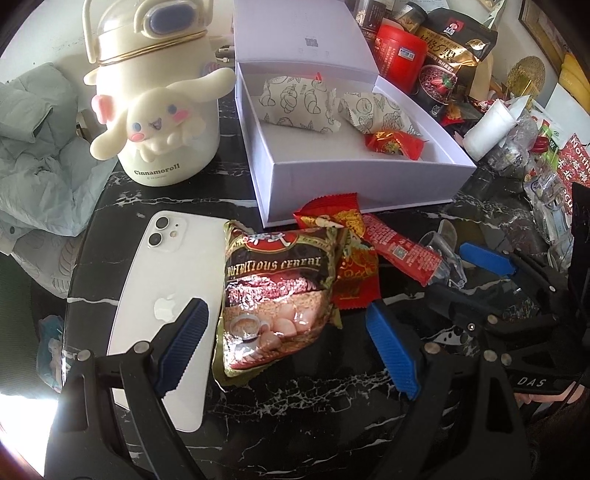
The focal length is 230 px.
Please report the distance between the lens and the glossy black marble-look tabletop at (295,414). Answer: 10.5 cm.
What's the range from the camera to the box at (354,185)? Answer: 15.2 cm.
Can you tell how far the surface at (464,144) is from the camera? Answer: 31.3 cm.
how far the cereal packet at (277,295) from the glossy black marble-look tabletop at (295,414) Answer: 8.1 cm.
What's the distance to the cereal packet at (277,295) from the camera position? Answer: 9.6 cm.
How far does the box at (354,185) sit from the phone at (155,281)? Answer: 15.1 cm.
